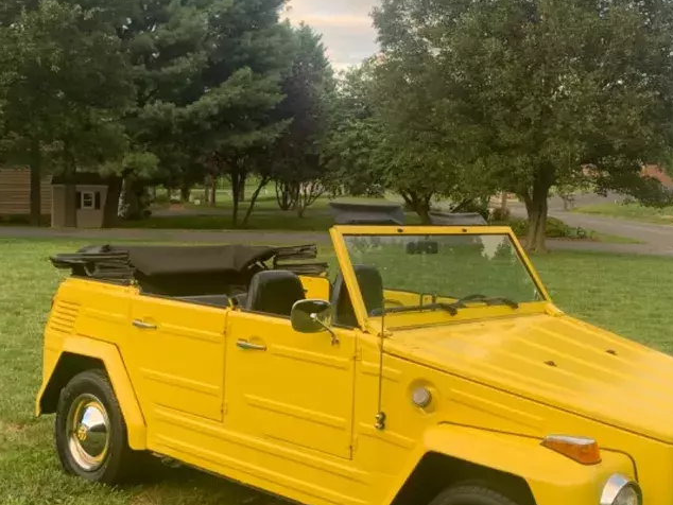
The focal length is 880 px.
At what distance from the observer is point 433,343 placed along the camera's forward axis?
418cm

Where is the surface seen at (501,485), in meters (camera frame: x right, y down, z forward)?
(0.69, 0.97, 3.72)

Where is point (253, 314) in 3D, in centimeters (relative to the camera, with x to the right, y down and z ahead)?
(-44, 33, 470)

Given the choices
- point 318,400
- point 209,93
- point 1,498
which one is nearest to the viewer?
point 318,400

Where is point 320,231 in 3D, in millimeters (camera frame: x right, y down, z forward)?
(-624, -787, 33269)

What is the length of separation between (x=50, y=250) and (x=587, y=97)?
1362cm

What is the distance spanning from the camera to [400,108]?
24793mm

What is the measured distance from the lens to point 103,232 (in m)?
30.3

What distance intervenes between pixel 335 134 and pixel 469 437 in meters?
36.4

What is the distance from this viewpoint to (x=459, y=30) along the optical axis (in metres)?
23.1

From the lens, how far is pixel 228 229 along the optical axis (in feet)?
111

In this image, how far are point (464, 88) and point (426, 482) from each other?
20772 millimetres

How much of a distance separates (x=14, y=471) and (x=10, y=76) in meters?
18.1

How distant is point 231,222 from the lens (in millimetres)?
38133

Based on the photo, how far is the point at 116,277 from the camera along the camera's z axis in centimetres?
574

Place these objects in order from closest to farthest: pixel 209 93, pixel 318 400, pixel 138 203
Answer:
pixel 318 400 → pixel 209 93 → pixel 138 203

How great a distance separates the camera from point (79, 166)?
106 feet

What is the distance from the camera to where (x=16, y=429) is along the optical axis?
6662 millimetres

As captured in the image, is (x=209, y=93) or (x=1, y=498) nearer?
(x=1, y=498)

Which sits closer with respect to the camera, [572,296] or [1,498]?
[1,498]

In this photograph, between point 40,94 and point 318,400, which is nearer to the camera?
point 318,400

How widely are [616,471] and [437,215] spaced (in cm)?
252

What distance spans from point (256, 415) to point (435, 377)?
1163 millimetres
